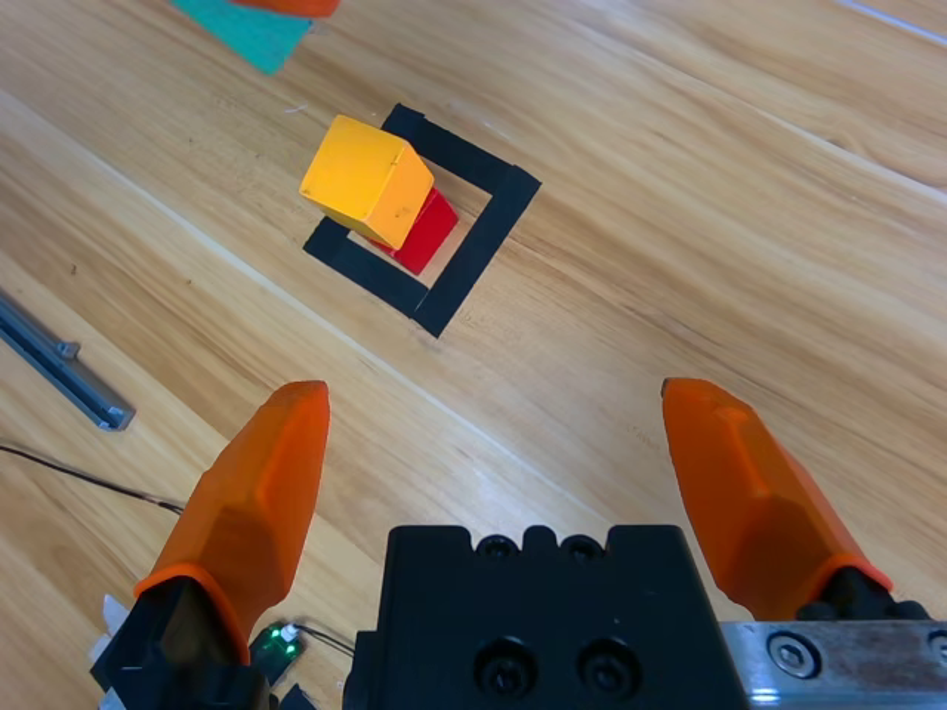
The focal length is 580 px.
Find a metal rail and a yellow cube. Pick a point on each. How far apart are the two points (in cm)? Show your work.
Metal rail: pixel (58, 363), depth ≈ 35.8 cm
Yellow cube: pixel (367, 179), depth ≈ 25.0 cm
Gap in the image plane ≈ 22.7 cm
Depth gap = 35.8 − 25.0 = 10.8 cm
Distance = √(gap in the image plane² + depth gap²) = √(22.7² + 10.8²) = 25.1 cm
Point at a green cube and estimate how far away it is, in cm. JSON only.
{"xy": [244, 31], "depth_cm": 37.0}
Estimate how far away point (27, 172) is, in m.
0.400
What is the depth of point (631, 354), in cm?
29.5
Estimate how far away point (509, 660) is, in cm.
6.9
